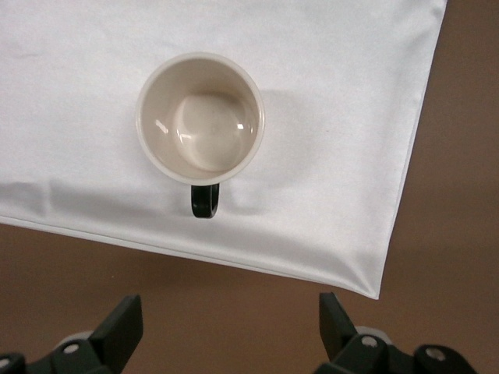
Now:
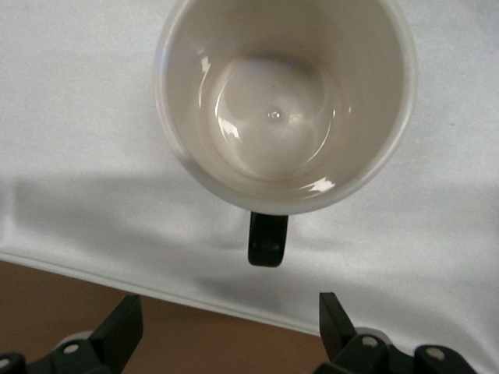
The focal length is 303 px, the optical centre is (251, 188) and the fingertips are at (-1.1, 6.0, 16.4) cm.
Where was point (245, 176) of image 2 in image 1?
[198, 169]
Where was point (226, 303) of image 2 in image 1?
[190, 250]
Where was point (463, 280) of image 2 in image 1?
[340, 230]
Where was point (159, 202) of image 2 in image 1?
[144, 189]
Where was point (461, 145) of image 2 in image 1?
[334, 143]
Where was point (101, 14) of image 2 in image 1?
[102, 69]
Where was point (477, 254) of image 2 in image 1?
[348, 212]
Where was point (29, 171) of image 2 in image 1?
[58, 171]
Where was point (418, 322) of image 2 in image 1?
[312, 256]
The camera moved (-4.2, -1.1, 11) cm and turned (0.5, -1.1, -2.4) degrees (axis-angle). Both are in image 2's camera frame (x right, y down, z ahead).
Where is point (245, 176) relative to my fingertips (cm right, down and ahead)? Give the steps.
Match in image 1: (198, 169)
Lens distortion: small
With the camera's turn undone = (198, 169) rotated by (-0.5, 1.1, 2.4) degrees = (205, 170)
Shift in x = 205 - 245 = -40 px
Pixels from centre = 205 - 251 = -46 px
Depth = (focal length * move right - pixels from centre * move ahead) / shift = (303 * (-4.2) - (-46) * 11) / (-40) = (-1272.6 - (-506)) / (-40) = -766.6 / (-40) = 19.2 cm
Right of the camera = (x - centre x) * depth / focal length = (245 - 251) * 19.2 / 303 = -0.4 cm
Down from the camera = (y - centre y) * depth / focal length = (176 - 188) * 19.2 / 303 = -0.8 cm
Offset = (right, down, depth) - fingertips = (-0.4, -0.8, 19.2) - (-1.1, 6.0, 16.4) = (0.7, -6.8, 2.8) cm
Between the fingers? no
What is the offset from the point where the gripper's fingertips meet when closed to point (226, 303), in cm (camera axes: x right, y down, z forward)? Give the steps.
Match in image 1: (190, 250)
Lens distortion: small
With the camera's turn undone = (190, 250) rotated by (-0.5, 1.1, 2.4) degrees = (193, 250)
Shift in y = 250 - 303 = -53 px
Pixels from centre = 250 - 188 = 62 px
Depth = (focal length * move down - pixels from centre * move ahead) / shift = (303 * (-1.1) - 62 * 11) / (-53) = (-333.3 - 682) / (-53) = -1015.3 / (-53) = 19.2 cm
Right of the camera = (x - centre x) * depth / focal length = (226 - 251) * 19.2 / 303 = -1.6 cm
Down from the camera = (y - centre y) * depth / focal length = (303 - 188) * 19.2 / 303 = 7.3 cm
Offset = (right, down, depth) - fingertips = (-1.6, 7.3, 19.2) - (-1.1, 6.0, 16.4) = (-0.5, 1.3, 2.8) cm
Between the fingers? no
